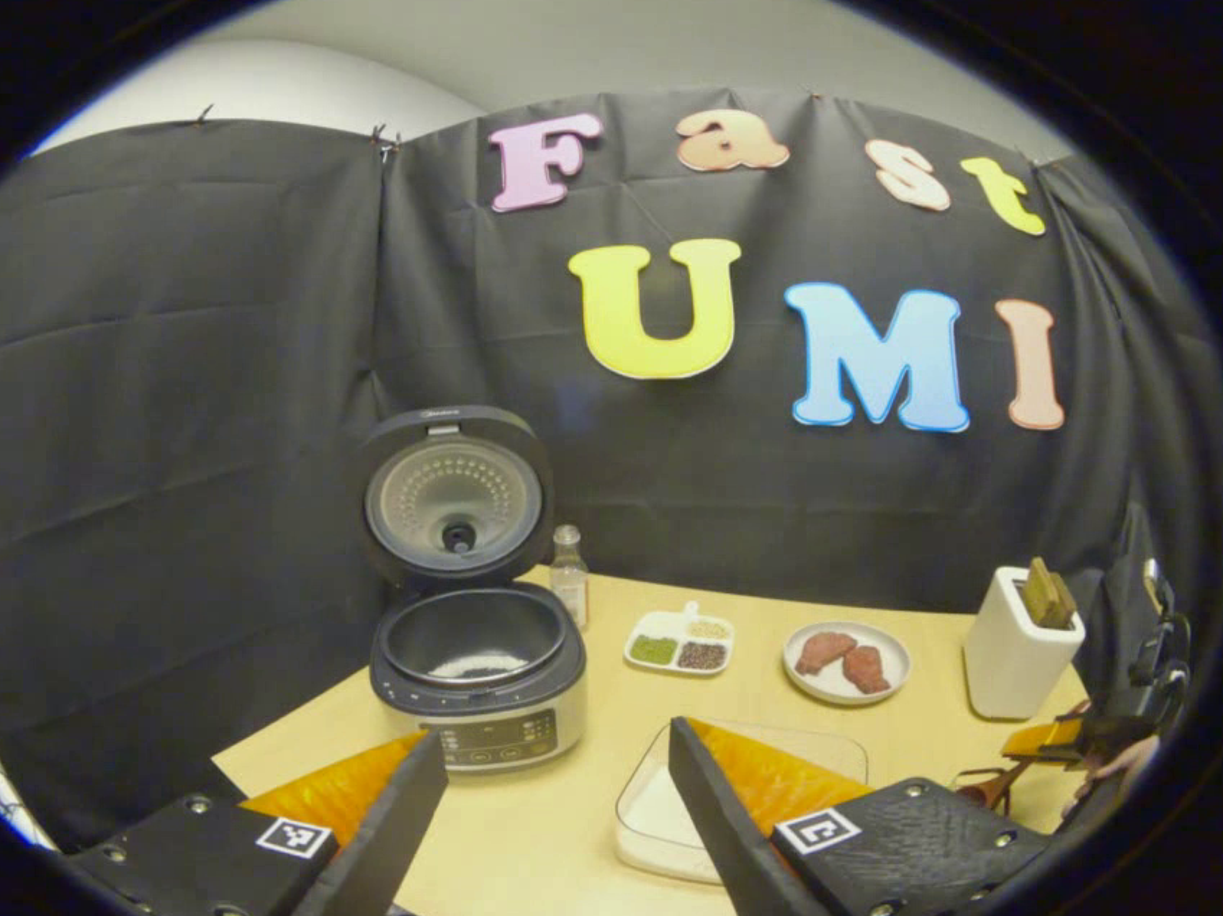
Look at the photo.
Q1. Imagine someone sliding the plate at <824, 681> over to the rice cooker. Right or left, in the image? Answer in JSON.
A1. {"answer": "left"}

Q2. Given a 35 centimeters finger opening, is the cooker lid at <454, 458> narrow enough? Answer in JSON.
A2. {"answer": true}

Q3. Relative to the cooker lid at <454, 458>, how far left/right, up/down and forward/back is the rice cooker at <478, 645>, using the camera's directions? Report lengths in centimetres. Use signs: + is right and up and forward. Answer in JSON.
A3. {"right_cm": 1.4, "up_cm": -28.7, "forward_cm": 7.6}

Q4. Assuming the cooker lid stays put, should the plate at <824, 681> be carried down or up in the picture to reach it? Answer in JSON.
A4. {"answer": "up"}

